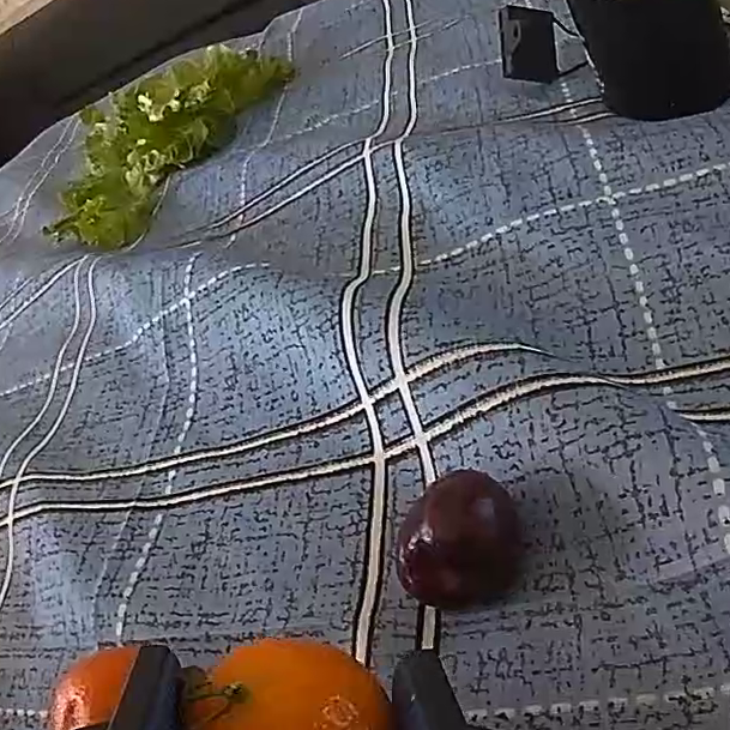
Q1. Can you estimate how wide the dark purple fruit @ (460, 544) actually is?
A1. Around 2.5 cm, I'd say.

